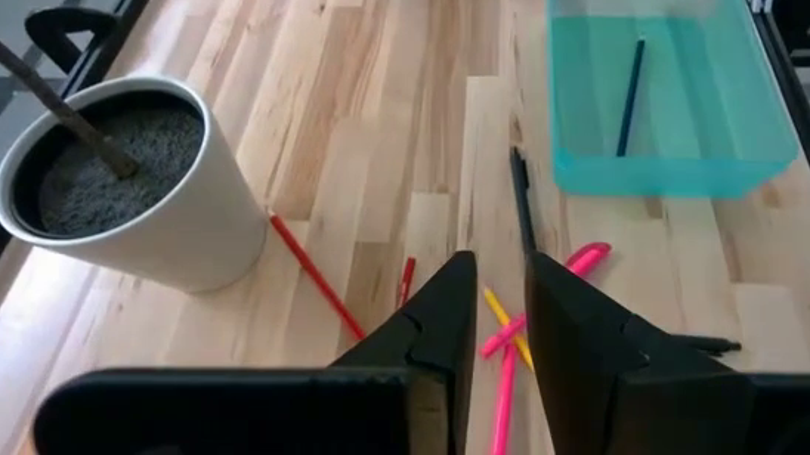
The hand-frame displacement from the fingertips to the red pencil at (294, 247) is 15.7 cm to the left, 12.8 cm down and 27.3 cm forward.
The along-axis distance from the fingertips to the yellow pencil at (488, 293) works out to 23.5 cm.
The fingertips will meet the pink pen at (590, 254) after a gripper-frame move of 9.0 cm to the right, 12.3 cm down and 24.9 cm forward.
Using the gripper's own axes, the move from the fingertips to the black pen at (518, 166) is 3.7 cm to the right, 7.1 cm down and 32.4 cm forward.
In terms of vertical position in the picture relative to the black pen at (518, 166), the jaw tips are further down.
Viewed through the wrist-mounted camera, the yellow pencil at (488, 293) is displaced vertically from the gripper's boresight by 15.0 cm down.
